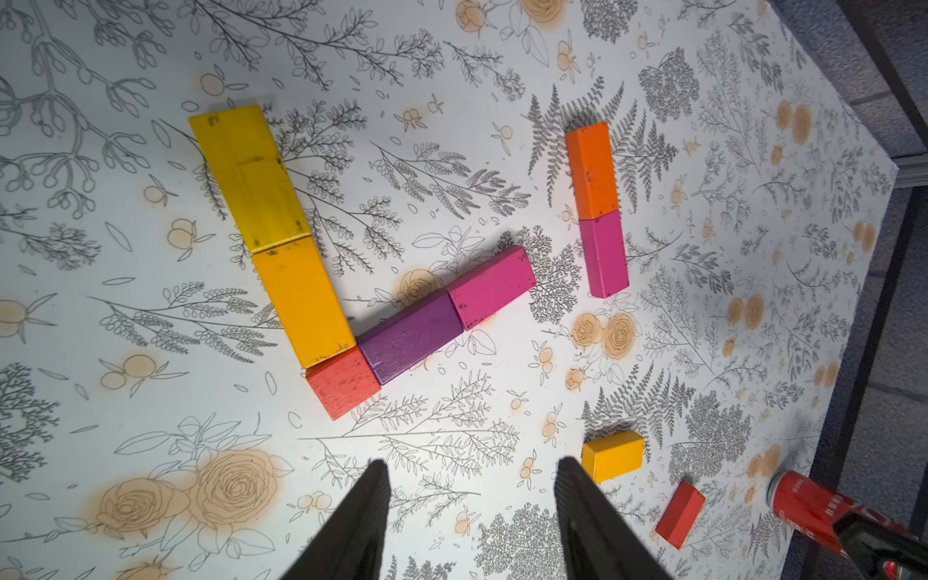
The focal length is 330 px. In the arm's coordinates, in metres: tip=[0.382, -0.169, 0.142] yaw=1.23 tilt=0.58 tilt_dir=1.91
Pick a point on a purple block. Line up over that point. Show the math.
Purple block: at (417, 331)
Where the gripper would land: (385, 359)
Gap right in the image ≈ 0.020 m
Gap up in the image ≈ 0.013 m
Image right, in the arm's axes = (cos(yaw), sin(yaw)) = (cos(1.23), sin(1.23)) = (0.334, 0.942)
Image up, in the arm's axes = (-sin(yaw), cos(yaw)) = (-0.942, 0.334)
Move = gap right × image right + gap up × image up = 0.020 × (0.334, 0.942) + 0.013 × (-0.942, 0.334) = (-0.006, 0.023) m
Target = tip + move = (0.382, -0.169) + (-0.006, 0.023) = (0.376, -0.146) m
Length of the move = √((-0.006)² + 0.023²) = 0.024 m
Lined up already (within 0.02 m)? 0.024 ≥ 0.02, so no
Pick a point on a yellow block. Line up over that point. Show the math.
Yellow block: at (233, 134)
Where the gripper would land: (385, 359)
Gap right in the image ≈ -0.065 m
Gap up in the image ≈ 0.109 m
Image right, in the arm's axes = (cos(yaw), sin(yaw)) = (cos(1.23), sin(1.23)) = (0.334, 0.942)
Image up, in the arm's axes = (-sin(yaw), cos(yaw)) = (-0.942, 0.334)
Move = gap right × image right + gap up × image up = -0.065 × (0.334, 0.942) + 0.109 × (-0.942, 0.334) = (-0.124, -0.025) m
Target = tip + move = (0.382, -0.169) + (-0.124, -0.025) = (0.258, -0.194) m
Length of the move = √((-0.124)² + (-0.025)²) = 0.126 m
Lined up already (within 0.02 m)? 0.126 ≥ 0.02, so no
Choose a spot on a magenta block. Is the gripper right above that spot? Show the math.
Magenta block: at (601, 232)
Where the gripper would land: (385, 359)
Gap right in the image ≈ 0.162 m
Gap up in the image ≈ 0.070 m
Image right, in the arm's axes = (cos(yaw), sin(yaw)) = (cos(1.23), sin(1.23)) = (0.334, 0.942)
Image up, in the arm's axes = (-sin(yaw), cos(yaw)) = (-0.942, 0.334)
Move = gap right × image right + gap up × image up = 0.162 × (0.334, 0.942) + 0.070 × (-0.942, 0.334) = (-0.012, 0.176) m
Target = tip + move = (0.382, -0.169) + (-0.012, 0.176) = (0.370, 0.007) m
Length of the move = √((-0.012)² + 0.176²) = 0.176 m
Lined up (within 0.02 m)? 0.176 ≥ 0.02, so no
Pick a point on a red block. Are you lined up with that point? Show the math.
Red block: at (684, 508)
Where the gripper would land: (385, 359)
Gap right in the image ≈ 0.309 m
Gap up in the image ≈ -0.200 m
Image right, in the arm's axes = (cos(yaw), sin(yaw)) = (cos(1.23), sin(1.23)) = (0.334, 0.942)
Image up, in the arm's axes = (-sin(yaw), cos(yaw)) = (-0.942, 0.334)
Move = gap right × image right + gap up × image up = 0.309 × (0.334, 0.942) + (-0.200) × (-0.942, 0.334) = (0.292, 0.224) m
Target = tip + move = (0.382, -0.169) + (0.292, 0.224) = (0.674, 0.055) m
Length of the move = √(0.292² + 0.224²) = 0.368 m
Lined up (within 0.02 m)? 0.368 ≥ 0.02, so no
